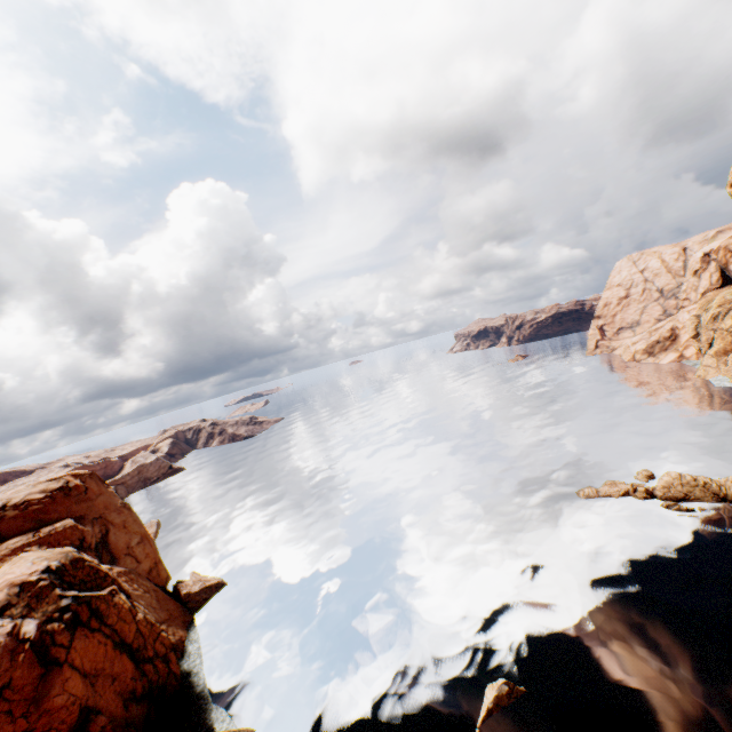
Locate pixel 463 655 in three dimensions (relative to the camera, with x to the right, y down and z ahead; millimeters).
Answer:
(7661, 22714, 28672)

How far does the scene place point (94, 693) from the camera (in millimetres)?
24938

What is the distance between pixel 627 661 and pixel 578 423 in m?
47.8

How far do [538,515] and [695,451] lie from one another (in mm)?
23606

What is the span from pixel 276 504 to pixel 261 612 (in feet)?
96.3

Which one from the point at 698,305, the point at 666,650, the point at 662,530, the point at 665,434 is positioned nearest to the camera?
the point at 666,650

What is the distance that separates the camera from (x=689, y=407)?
198 feet

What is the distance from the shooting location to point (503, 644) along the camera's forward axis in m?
28.7

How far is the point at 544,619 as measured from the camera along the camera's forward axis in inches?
1173

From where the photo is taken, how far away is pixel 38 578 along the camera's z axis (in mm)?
27719

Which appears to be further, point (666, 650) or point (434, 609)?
point (434, 609)

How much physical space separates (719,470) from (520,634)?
107ft

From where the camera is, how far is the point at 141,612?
1364 inches

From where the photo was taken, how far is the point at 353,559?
1778 inches

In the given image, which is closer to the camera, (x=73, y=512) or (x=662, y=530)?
(x=662, y=530)

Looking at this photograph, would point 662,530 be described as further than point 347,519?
No

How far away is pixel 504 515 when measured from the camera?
149 ft

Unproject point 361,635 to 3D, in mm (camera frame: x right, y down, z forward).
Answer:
(-366, 24608, 33438)

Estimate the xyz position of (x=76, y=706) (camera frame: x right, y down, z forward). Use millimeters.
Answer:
(-18431, 21630, 23266)

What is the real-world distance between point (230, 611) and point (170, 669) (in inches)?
381

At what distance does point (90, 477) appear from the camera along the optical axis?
165ft

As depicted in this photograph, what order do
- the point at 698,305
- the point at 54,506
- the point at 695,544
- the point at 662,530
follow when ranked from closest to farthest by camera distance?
1. the point at 695,544
2. the point at 662,530
3. the point at 54,506
4. the point at 698,305

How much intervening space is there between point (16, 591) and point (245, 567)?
2788cm
